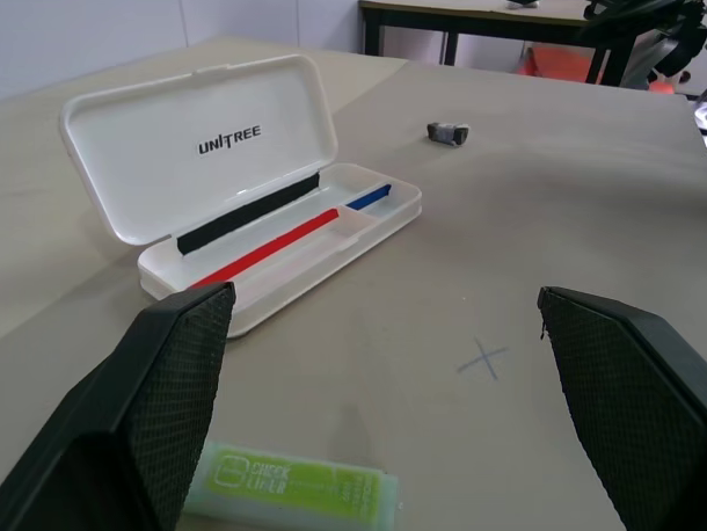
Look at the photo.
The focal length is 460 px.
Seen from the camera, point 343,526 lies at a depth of 16.5 cm.
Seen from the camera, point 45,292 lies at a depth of 29.1 cm.
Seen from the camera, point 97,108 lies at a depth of 24.2 cm.
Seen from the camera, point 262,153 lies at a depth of 32.2 cm.
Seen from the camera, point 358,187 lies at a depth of 37.9 cm.
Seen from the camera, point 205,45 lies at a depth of 85.2 cm.
